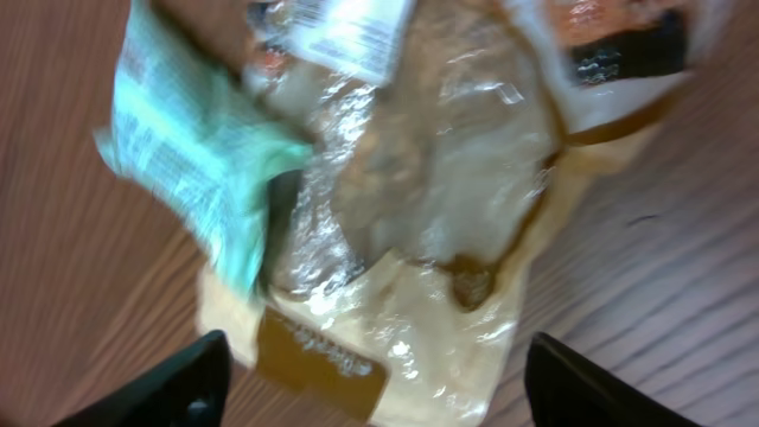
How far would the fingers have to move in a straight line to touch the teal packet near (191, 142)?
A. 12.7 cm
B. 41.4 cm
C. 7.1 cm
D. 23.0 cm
A
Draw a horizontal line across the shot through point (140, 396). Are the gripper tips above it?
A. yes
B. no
A
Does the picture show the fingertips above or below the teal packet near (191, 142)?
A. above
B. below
B
